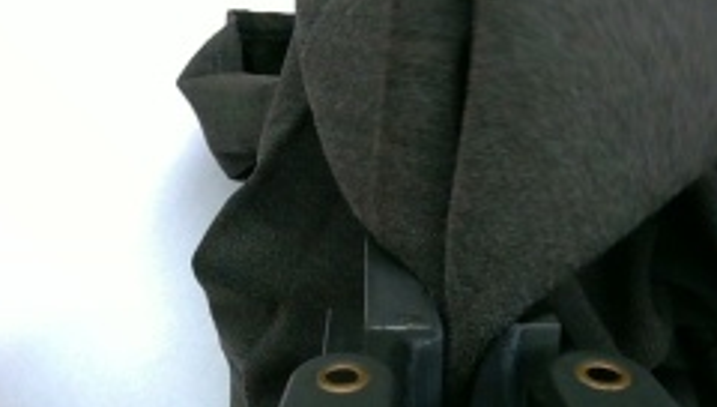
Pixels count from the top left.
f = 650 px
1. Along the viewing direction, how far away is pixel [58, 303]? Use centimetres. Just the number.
25.8
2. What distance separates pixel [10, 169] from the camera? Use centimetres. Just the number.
28.9
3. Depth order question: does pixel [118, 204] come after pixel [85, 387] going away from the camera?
Yes
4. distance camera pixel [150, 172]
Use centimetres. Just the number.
29.6
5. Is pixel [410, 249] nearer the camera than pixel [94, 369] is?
Yes
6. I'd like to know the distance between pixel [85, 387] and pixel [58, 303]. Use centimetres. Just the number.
3.7
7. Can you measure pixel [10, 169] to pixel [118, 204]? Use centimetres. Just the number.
5.1
